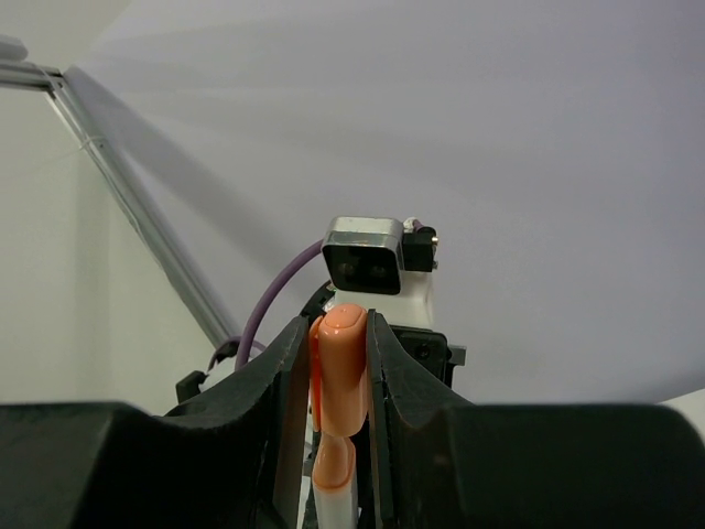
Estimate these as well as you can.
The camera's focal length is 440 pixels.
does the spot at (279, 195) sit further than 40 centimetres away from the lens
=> yep
